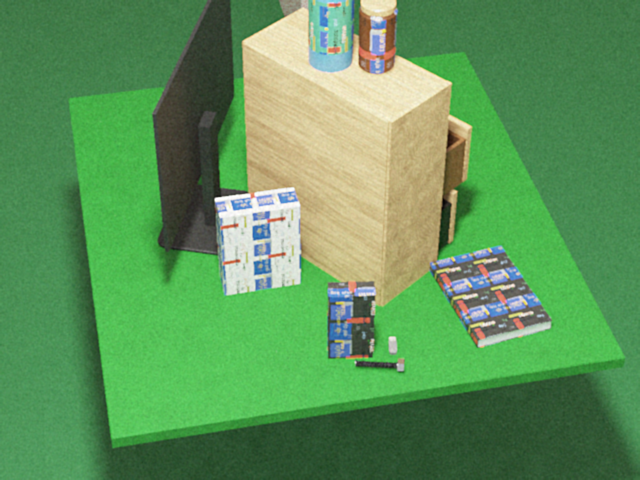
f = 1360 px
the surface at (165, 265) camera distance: 2.89 meters.
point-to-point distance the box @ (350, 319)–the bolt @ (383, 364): 0.12 meters.
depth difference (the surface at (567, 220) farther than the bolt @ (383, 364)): 1.32 meters.
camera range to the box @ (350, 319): 2.62 meters.
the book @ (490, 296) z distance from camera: 2.79 meters.
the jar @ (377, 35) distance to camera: 2.54 meters.
